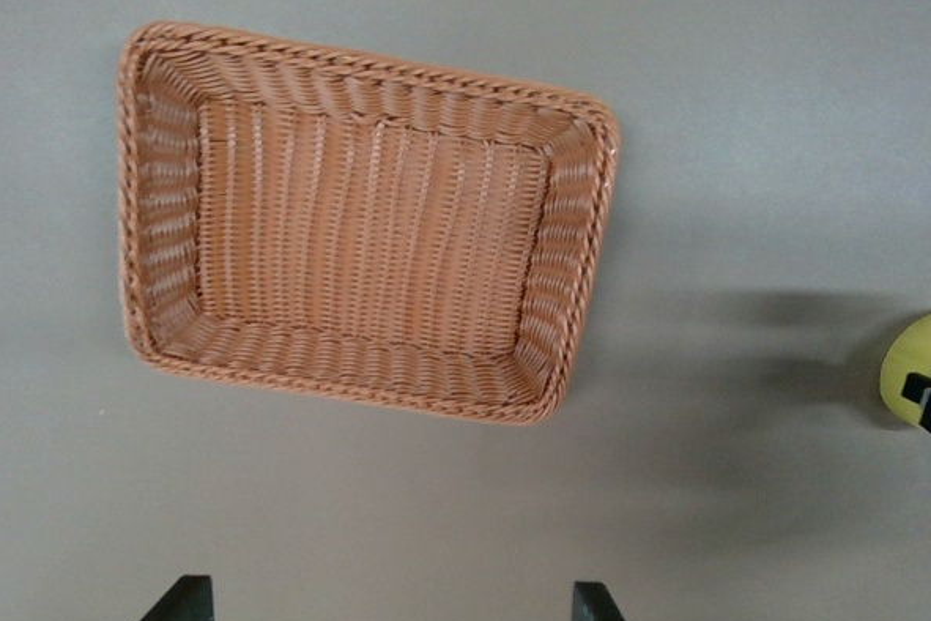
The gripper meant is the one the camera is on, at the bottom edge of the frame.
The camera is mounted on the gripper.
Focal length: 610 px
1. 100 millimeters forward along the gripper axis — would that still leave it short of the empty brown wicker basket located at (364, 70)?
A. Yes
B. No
A.
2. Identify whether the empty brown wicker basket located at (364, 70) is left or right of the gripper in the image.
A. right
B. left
B.
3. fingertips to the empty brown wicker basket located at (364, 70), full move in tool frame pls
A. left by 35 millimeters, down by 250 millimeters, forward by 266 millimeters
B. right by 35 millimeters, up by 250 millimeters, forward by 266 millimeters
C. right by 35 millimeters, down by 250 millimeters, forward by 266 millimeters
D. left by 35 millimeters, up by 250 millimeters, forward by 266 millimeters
D.
